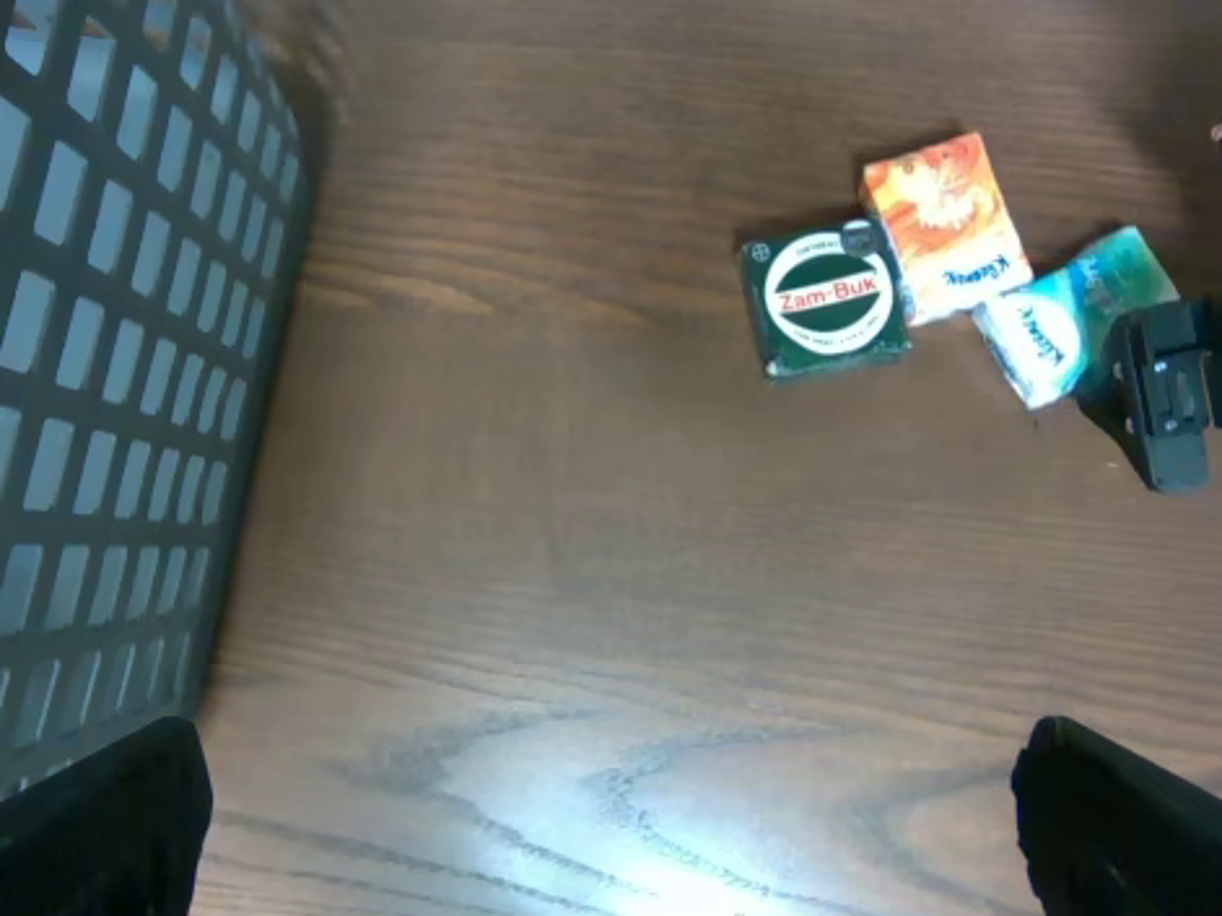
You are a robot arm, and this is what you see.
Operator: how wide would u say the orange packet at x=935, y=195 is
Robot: The orange packet at x=935, y=195 has a width of 4.9 centimeters.
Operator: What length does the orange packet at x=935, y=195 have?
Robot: The object referred to as the orange packet at x=935, y=195 is roughly 7.4 centimeters long.
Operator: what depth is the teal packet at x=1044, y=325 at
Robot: The teal packet at x=1044, y=325 sits 35.6 centimeters from the camera.
